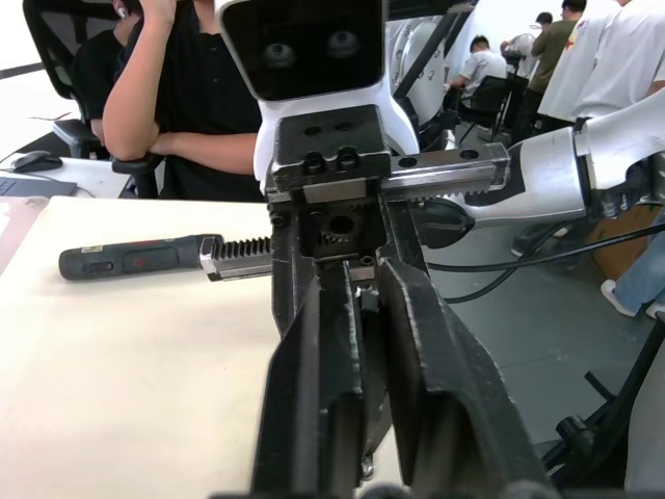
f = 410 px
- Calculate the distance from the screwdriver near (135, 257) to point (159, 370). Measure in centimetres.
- 14.6 cm
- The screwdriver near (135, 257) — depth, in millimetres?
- 438 mm
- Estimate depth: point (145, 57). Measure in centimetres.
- 83.0 cm
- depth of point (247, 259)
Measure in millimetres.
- 159 mm
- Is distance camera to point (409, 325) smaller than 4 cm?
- no
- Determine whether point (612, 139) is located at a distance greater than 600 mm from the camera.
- no
